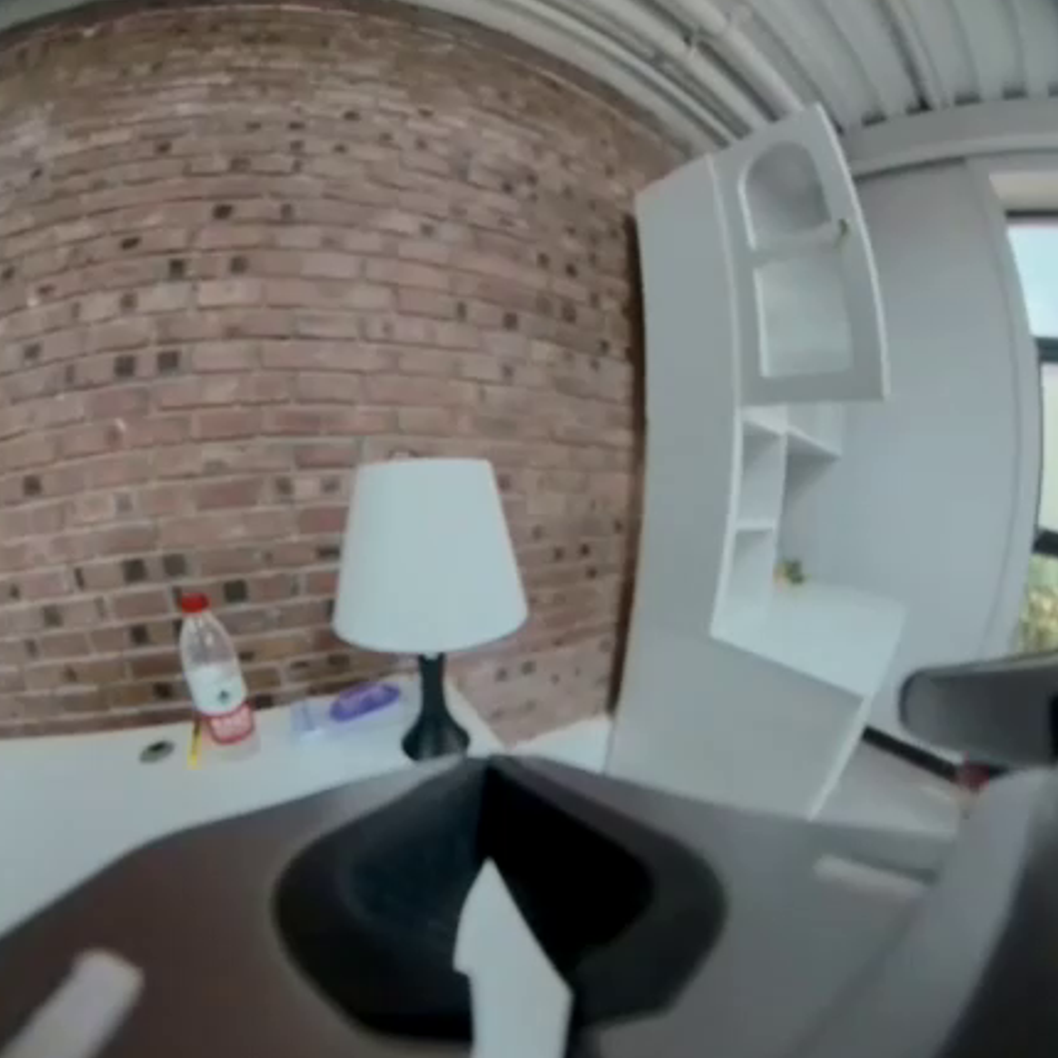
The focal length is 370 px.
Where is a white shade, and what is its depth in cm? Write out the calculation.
Location: (431, 579)
Edge pixels: (430, 458), (430, 653)
Size in pixels = 653 - 458 = 195 px
Actual size ~ 17.3 cm
Depth = focal length * actual size / size in pixels = 370 * 17.3 / 195 = 32.8 cm
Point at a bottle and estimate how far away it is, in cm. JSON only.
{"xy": [212, 672], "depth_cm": 37.4}
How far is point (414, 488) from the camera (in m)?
0.32
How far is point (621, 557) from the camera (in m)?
1.00
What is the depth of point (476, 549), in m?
0.34
